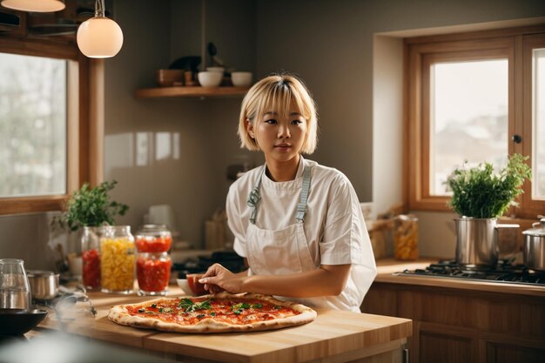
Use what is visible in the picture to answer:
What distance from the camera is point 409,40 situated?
4.68 meters

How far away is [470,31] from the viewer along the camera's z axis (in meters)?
4.46

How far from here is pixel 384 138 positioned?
4613 mm

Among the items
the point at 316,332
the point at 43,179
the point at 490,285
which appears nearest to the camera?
the point at 316,332

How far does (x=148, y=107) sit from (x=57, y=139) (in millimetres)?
543

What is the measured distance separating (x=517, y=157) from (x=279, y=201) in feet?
4.68

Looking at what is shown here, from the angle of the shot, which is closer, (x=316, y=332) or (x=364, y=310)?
(x=316, y=332)

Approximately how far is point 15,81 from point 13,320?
6.12ft

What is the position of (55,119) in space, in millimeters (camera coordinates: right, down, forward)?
(-1134, -323, 4305)

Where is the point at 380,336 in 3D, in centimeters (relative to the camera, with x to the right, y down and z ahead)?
(36, 51, 271)

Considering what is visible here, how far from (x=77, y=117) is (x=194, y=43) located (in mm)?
795

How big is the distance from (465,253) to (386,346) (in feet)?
4.65

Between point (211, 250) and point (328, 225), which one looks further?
point (211, 250)

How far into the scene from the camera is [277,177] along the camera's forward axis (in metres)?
3.22

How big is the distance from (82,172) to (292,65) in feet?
4.46

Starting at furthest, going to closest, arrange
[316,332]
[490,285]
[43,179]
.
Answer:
[43,179] → [490,285] → [316,332]

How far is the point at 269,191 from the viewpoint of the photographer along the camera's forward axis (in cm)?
323

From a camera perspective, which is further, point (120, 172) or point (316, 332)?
point (120, 172)

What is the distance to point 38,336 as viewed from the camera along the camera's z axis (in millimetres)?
2779

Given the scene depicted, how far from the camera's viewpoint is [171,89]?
14.4 feet

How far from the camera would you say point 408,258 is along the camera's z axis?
175 inches

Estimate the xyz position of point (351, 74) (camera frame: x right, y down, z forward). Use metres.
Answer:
(0.44, -0.60, 4.59)

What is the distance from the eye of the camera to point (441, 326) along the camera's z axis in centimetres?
379
